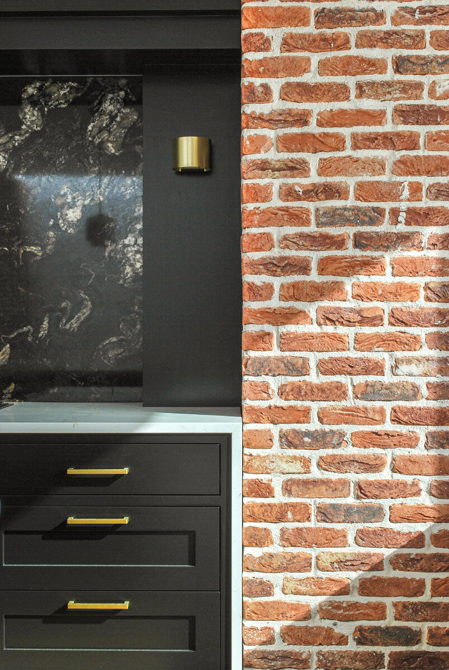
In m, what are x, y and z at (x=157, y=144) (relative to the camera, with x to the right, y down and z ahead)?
(-0.28, -0.81, 2.26)

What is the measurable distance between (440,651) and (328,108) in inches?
76.3

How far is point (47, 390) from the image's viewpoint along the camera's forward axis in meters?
2.54

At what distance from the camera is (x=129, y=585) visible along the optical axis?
1.88 m

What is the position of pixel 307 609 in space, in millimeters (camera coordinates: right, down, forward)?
(290, 962, 1860)

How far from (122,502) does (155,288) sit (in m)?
0.88

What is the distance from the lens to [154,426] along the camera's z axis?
6.18 ft

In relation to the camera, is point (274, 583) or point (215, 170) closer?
point (274, 583)

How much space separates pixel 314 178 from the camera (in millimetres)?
1839

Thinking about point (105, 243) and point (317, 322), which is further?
point (105, 243)

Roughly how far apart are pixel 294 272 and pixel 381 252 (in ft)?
1.01

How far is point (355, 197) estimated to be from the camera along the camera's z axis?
6.05 feet

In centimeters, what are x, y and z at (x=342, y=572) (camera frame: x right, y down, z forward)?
(41, 83, 186)

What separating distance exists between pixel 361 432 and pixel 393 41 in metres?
1.36

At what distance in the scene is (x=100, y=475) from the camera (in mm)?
1888

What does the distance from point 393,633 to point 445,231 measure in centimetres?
142

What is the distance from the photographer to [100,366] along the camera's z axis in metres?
2.54

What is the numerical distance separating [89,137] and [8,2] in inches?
24.1

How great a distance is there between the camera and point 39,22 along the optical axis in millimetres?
2076

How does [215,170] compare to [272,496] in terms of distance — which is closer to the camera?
[272,496]

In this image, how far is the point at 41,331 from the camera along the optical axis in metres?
2.55
